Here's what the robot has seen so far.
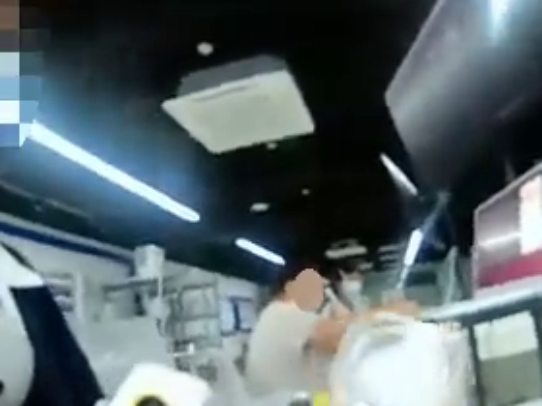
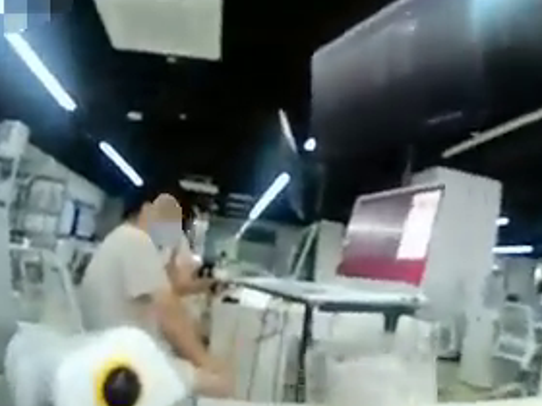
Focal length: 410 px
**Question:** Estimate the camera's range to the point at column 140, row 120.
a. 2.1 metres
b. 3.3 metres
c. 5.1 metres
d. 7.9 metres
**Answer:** c

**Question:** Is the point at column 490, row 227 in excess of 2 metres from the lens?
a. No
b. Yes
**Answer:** b

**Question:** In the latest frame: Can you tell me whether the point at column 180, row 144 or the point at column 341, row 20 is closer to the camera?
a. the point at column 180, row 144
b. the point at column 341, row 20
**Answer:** b

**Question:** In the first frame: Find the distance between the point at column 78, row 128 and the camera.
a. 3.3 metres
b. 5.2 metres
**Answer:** a

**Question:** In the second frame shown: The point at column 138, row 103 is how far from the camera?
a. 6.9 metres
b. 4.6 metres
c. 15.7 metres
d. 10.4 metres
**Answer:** b

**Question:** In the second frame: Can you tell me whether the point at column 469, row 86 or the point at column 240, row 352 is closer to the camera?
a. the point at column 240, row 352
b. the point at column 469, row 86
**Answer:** b

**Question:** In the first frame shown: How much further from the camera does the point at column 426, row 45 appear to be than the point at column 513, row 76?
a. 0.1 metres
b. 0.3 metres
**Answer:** b

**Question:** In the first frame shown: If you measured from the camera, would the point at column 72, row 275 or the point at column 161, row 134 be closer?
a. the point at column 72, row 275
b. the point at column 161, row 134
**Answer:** b

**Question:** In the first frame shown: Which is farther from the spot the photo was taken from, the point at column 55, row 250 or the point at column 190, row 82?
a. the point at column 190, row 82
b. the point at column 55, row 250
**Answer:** b

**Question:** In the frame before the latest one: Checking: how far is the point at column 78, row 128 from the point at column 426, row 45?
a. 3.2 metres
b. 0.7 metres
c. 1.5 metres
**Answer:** a

